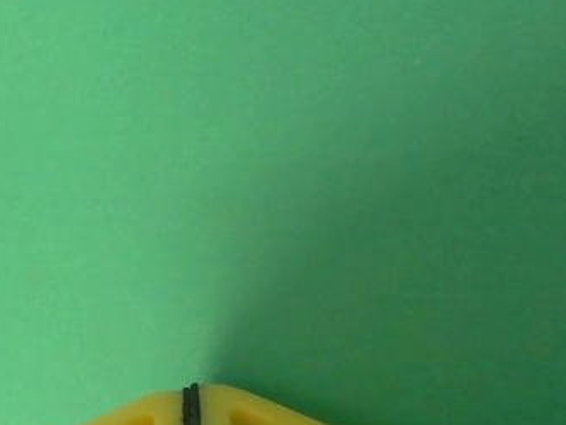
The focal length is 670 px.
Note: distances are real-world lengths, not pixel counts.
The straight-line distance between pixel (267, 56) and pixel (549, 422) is 5 cm.
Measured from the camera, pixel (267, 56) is 9 cm away.
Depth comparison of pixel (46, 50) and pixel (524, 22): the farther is pixel (46, 50).
